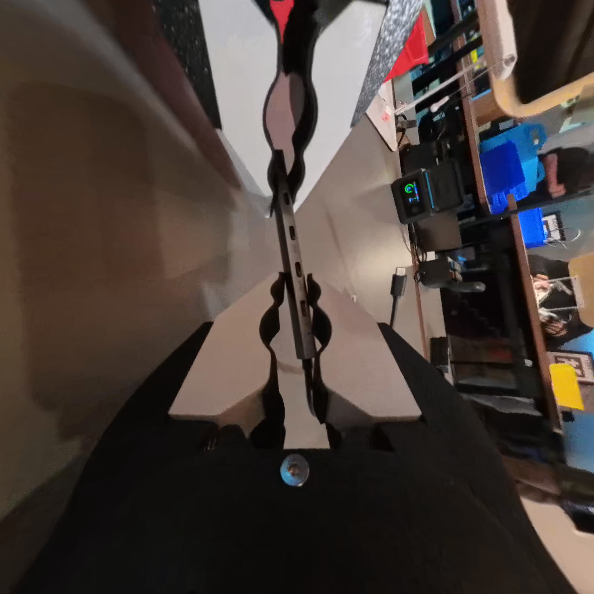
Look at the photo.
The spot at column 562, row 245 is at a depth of 2.195 m.
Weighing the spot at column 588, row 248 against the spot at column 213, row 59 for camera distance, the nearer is the spot at column 213, row 59.
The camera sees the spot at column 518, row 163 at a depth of 1.401 m.
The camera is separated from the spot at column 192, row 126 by 0.155 m.
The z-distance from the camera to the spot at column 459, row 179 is 0.403 m.
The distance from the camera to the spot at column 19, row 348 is 0.090 m.
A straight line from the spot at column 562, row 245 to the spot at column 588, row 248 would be 0.553 m long.
